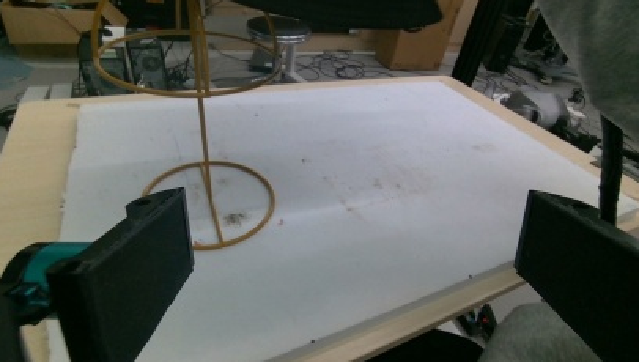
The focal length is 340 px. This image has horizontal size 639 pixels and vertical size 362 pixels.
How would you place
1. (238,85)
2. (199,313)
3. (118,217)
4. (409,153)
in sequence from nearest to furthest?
(199,313) < (118,217) < (409,153) < (238,85)

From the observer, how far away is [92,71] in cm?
145.8

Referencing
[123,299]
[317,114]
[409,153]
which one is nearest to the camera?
[123,299]

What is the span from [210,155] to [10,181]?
241 millimetres

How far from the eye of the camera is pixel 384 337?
1.050 feet

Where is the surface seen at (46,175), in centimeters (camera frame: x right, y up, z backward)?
(-34.9, 0.7, -43.4)

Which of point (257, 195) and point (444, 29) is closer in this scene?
point (257, 195)

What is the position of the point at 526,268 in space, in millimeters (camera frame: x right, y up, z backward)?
(56, -24, -91)

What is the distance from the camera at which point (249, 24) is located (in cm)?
167.8

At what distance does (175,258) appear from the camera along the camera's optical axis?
0.078 m

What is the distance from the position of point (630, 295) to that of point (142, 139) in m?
0.564

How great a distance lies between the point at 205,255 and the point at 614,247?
0.353m

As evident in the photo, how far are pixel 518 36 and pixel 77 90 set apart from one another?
11.045 ft

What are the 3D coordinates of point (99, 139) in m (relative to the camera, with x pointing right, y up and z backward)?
(-0.324, 0.062, -0.502)

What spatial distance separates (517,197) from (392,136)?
225 mm

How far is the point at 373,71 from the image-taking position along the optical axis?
2.776 metres

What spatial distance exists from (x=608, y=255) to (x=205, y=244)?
0.361 m

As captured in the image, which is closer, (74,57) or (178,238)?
(178,238)

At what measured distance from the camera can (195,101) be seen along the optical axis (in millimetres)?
633

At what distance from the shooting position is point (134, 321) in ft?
0.208

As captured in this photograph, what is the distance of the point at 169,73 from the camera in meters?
2.209

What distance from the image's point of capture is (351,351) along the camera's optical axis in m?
0.305

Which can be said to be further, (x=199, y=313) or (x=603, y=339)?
(x=199, y=313)
